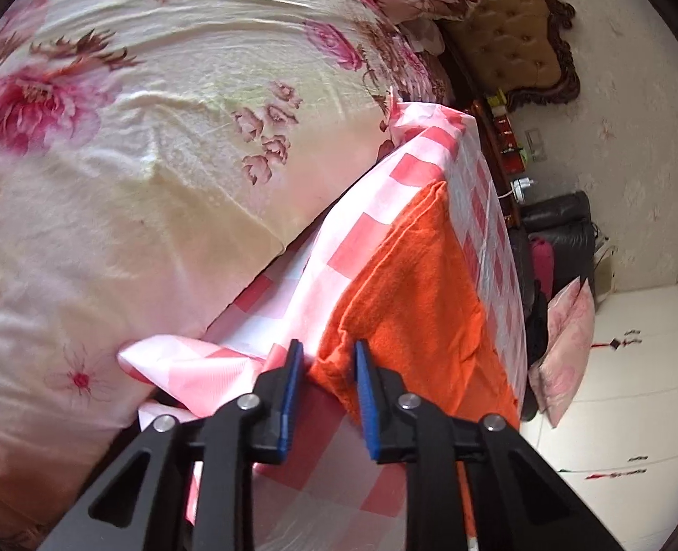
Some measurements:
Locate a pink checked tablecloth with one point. <373, 235>
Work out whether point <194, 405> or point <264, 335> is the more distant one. point <264, 335>
